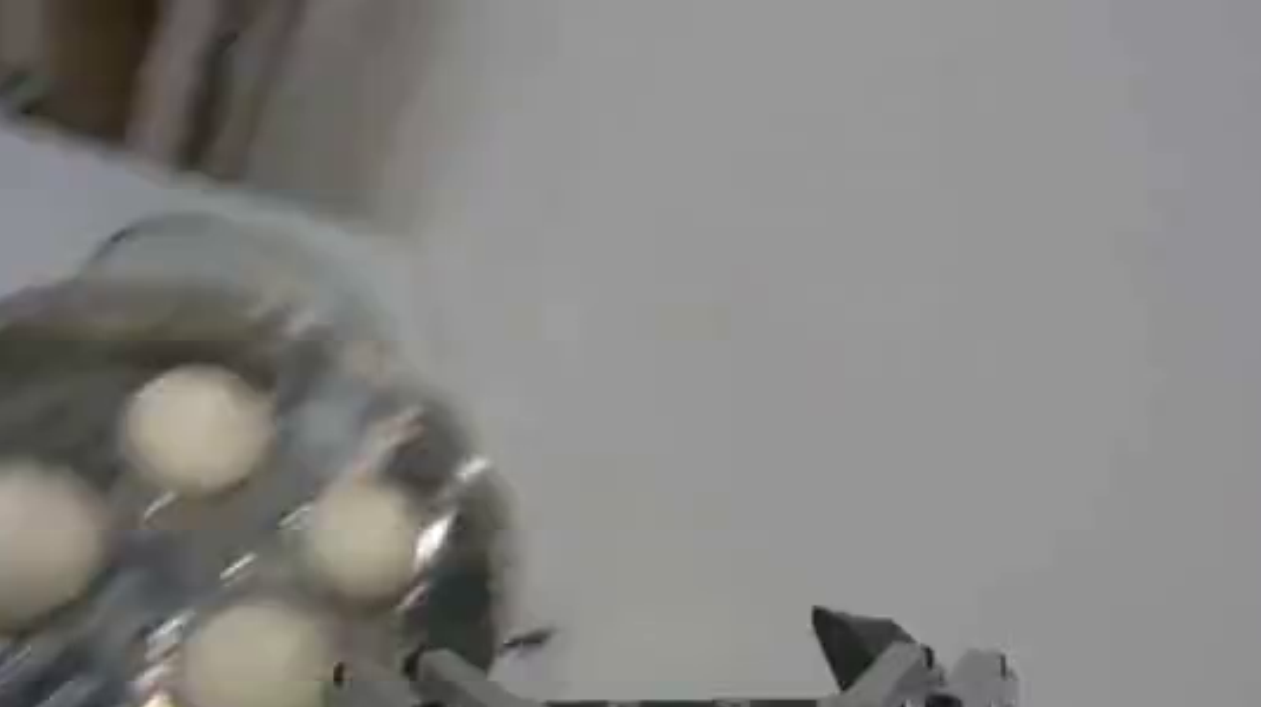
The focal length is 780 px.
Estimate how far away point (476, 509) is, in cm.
47.3
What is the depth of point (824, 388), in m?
0.484
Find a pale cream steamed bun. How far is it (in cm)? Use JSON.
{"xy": [5, 526], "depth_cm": 33.9}
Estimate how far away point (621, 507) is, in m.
0.605
